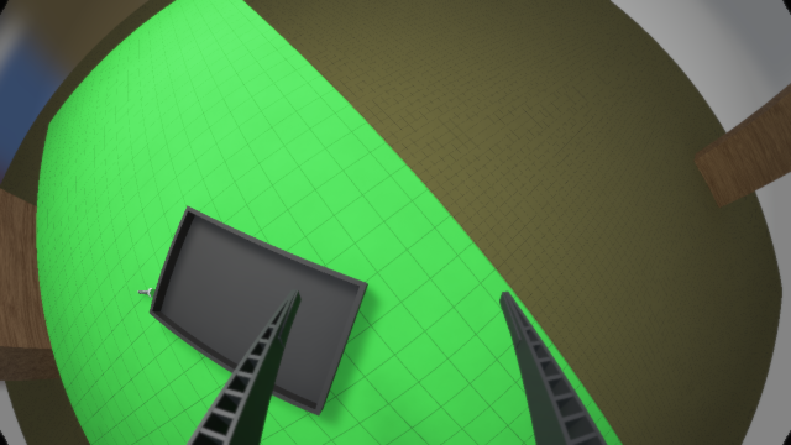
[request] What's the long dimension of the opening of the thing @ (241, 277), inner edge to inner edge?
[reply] 17 centimetres
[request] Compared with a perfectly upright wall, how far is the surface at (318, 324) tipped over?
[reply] 90°
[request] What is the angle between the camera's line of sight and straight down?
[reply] 17°
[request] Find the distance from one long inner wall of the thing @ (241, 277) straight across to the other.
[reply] 10 centimetres
